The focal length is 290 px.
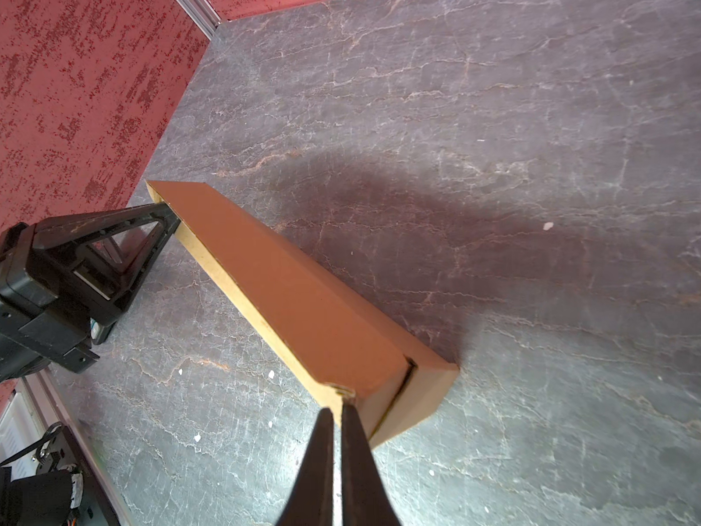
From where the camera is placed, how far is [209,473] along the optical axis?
309 millimetres

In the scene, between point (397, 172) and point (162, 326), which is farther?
point (162, 326)

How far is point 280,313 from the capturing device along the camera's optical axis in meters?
0.123

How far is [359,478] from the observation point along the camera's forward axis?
67mm

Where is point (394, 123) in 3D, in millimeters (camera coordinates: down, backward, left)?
(-149, -338, -49)

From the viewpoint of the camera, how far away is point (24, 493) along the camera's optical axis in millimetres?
303

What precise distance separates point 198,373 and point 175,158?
369 millimetres

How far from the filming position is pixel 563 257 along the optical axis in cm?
23.7

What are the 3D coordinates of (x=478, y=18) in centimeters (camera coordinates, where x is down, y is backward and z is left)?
(-25.4, -33.1, -14.1)

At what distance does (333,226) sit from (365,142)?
0.336 ft

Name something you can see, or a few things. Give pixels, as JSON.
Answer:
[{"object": "box", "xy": [304, 292]}]

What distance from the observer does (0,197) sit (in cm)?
44.6

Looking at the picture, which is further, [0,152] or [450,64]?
[0,152]

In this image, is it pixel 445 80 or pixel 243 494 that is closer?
pixel 243 494

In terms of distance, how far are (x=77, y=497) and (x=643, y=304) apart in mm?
608

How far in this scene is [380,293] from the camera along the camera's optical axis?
288mm

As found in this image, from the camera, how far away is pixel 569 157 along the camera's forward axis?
0.255m

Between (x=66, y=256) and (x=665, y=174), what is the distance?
0.409 meters
